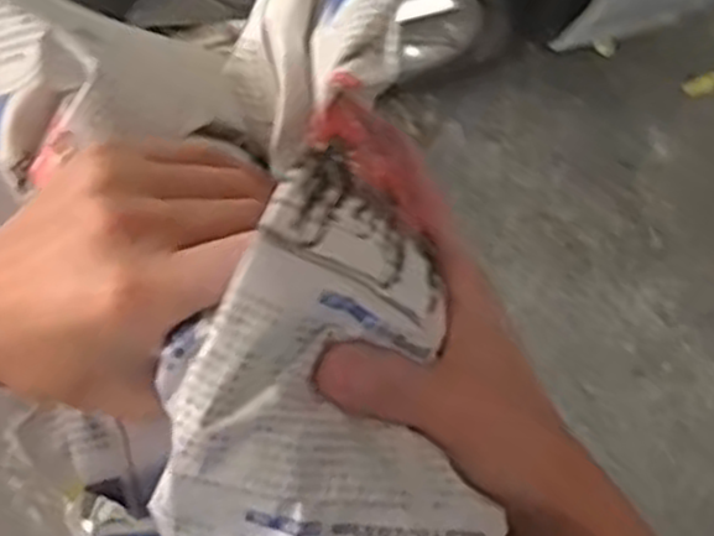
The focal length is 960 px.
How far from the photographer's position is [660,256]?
1519 millimetres

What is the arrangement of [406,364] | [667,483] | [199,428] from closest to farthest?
[199,428] < [406,364] < [667,483]

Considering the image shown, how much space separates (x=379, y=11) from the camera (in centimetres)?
32.7

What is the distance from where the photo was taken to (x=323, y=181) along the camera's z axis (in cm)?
29.7

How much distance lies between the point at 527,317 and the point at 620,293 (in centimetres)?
16.1

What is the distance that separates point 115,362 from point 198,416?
42 millimetres

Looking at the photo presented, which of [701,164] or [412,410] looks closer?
[412,410]

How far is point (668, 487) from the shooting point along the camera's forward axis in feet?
4.873

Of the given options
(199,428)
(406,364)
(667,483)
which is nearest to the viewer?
(199,428)

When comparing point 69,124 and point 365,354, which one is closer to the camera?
point 365,354

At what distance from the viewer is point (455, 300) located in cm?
36.4

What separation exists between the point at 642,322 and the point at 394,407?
125.1 cm

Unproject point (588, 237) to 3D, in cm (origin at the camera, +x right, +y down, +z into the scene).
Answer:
(36.4, -5.1, 152.8)

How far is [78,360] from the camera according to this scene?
312 mm

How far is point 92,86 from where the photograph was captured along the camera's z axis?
34.0 cm

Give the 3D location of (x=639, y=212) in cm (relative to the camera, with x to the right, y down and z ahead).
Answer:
(44.6, -9.0, 153.6)

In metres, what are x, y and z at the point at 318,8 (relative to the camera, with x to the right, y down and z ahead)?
(-0.014, -0.096, 0.345)

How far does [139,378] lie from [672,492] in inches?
51.93

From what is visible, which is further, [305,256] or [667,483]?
[667,483]

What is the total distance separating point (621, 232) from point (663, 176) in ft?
0.385

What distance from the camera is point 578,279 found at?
1.520 m

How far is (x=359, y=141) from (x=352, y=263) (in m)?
0.043

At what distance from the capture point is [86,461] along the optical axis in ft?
1.172
